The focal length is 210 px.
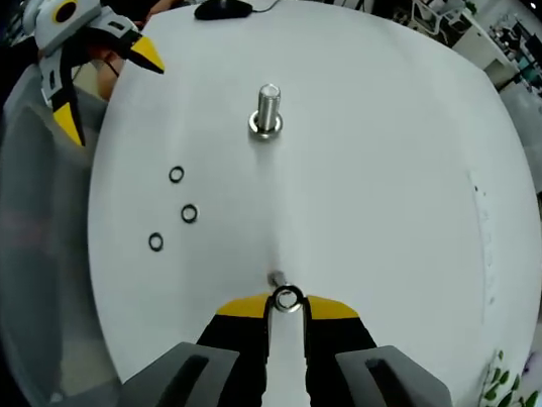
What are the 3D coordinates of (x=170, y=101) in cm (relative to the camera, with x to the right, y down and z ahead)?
(-13.0, -13.0, 23.0)

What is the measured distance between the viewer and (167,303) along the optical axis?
18.0 centimetres

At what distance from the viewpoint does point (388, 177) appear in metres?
0.23

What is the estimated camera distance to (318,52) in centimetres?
27.2

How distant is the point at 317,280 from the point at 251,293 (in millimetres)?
65

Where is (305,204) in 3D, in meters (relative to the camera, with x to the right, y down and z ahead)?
(0.034, 0.001, 0.214)

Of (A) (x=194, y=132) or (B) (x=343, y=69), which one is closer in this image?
(A) (x=194, y=132)

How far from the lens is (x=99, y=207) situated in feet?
0.64

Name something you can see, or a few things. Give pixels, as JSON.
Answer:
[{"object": "small washer", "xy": [287, 301]}]

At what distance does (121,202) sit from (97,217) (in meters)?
0.04

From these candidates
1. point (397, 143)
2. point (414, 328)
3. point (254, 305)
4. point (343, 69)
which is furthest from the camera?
point (343, 69)

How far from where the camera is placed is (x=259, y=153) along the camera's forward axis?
0.22 m

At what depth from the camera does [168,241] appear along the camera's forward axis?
194mm

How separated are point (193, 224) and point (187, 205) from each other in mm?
20

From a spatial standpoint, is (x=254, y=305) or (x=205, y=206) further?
(x=205, y=206)

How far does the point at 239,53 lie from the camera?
0.26 meters

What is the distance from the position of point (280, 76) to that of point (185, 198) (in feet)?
0.65

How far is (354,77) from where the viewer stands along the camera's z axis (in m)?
0.27
